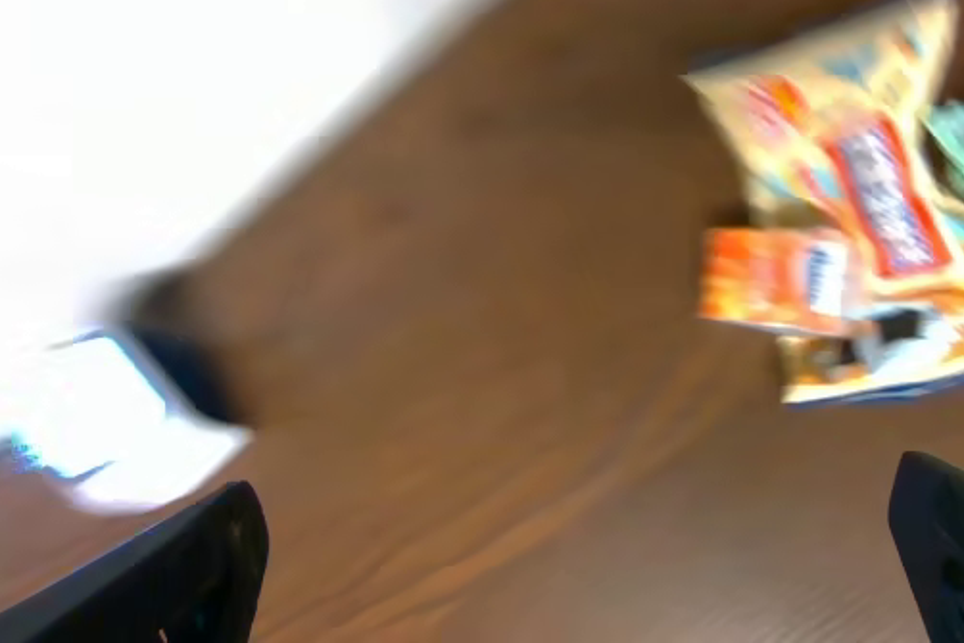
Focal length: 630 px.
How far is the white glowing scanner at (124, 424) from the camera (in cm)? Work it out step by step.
Actual size ≈ 12.5 cm
Edges: (73, 343), (172, 500)
Size in the image = √((172 − 73)² + (500 − 343)²) = 186 px
Distance = focal length × actual size ÷ size in the image = 630 × 12.5 ÷ 186 = 42.3 cm
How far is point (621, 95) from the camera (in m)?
0.42
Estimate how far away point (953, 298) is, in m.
0.30
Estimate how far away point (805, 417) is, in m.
0.35
